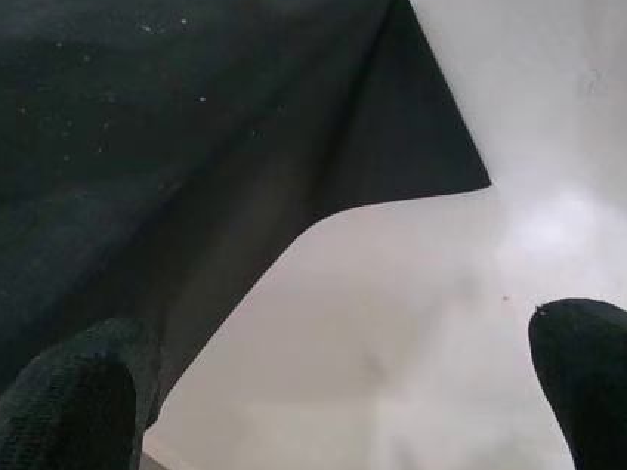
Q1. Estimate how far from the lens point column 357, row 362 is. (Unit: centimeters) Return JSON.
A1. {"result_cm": 55.8}

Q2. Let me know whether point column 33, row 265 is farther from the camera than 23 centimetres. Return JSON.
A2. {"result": false}

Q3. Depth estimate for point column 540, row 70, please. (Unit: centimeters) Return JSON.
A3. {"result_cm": 33.4}

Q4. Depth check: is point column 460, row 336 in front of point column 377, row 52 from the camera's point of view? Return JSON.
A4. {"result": false}

